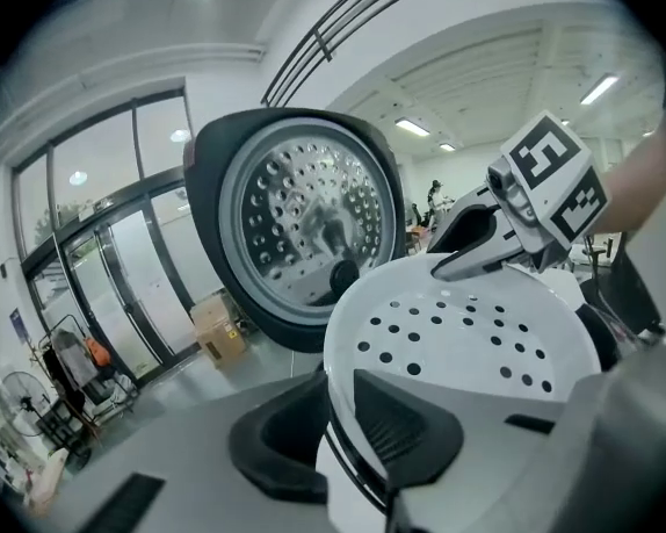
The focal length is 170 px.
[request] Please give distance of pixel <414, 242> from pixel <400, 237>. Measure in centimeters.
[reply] My estimate is 412.9 centimeters.
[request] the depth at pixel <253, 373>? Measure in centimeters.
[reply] Roughly 154.6 centimeters from the viewpoint.
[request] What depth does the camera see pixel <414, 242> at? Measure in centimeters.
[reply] Around 392.5 centimeters.
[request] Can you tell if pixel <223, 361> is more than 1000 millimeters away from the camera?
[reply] yep
